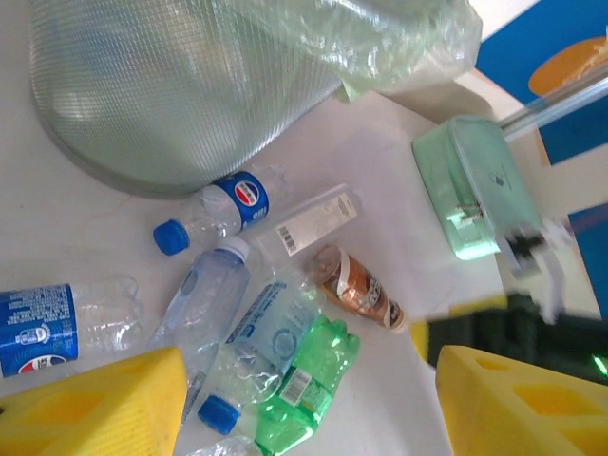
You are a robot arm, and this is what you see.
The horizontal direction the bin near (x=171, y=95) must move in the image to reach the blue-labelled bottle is left.
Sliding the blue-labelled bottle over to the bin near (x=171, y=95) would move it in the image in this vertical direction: up.
